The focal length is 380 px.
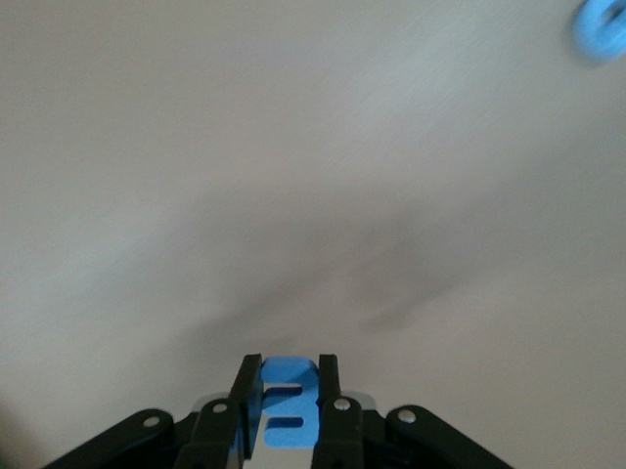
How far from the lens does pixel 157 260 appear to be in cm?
21.8

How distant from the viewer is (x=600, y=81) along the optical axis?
18.5 centimetres

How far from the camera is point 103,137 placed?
205 mm

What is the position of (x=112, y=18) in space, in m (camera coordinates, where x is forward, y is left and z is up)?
(0.192, 0.104, 0.112)

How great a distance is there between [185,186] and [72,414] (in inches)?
6.76

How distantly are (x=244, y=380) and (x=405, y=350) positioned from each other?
116 millimetres

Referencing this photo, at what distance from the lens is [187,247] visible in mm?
216

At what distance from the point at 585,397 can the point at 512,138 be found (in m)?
0.158

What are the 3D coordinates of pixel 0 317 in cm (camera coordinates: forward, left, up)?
(23.2, 19.5, -5.0)

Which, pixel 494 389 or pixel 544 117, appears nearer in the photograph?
pixel 544 117

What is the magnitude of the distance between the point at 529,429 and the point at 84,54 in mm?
330

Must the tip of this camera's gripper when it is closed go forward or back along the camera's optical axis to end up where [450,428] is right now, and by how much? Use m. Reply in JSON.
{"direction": "back", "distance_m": 0.061}

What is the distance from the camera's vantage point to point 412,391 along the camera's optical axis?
0.741 feet

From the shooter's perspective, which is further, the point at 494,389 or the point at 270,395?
the point at 494,389

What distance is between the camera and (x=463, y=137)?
195 millimetres

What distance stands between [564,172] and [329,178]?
0.403 feet

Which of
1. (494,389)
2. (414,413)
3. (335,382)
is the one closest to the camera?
(414,413)

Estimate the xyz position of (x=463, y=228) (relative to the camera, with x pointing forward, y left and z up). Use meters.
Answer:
(0.204, -0.080, 0.004)

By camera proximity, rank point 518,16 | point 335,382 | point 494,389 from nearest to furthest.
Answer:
1. point 335,382
2. point 518,16
3. point 494,389

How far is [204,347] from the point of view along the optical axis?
0.749 feet

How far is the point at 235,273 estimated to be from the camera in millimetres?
217

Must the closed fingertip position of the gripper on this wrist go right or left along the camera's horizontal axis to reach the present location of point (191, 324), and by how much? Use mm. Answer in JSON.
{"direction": "left", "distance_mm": 63}

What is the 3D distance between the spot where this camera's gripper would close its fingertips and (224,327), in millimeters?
75

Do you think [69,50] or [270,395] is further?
[69,50]

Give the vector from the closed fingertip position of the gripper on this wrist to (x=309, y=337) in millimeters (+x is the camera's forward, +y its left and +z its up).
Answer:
(59, -7, 0)

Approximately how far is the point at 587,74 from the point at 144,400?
31.0 centimetres

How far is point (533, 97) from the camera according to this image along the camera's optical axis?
18.9 centimetres
